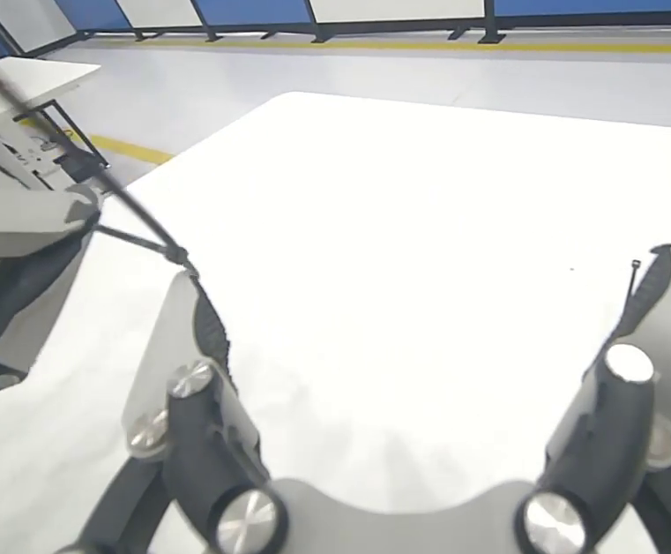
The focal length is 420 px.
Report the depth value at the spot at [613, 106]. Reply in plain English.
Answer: From the viewpoint of this photo, the spot at [613, 106] is 1.40 m away.
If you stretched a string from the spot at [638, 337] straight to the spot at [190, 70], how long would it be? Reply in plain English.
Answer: The distance separating the spot at [638, 337] and the spot at [190, 70] is roughly 3.45 m.
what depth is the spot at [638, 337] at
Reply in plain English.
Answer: The estimated depth of the spot at [638, 337] from the camera is 0.07 m.
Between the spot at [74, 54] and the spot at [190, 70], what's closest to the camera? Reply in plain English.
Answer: Between the spot at [74, 54] and the spot at [190, 70], the one closer to the camera is the spot at [190, 70].
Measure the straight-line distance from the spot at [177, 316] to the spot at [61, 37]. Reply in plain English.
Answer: The spot at [61, 37] lies at a distance from the spot at [177, 316] of about 5.41 m.
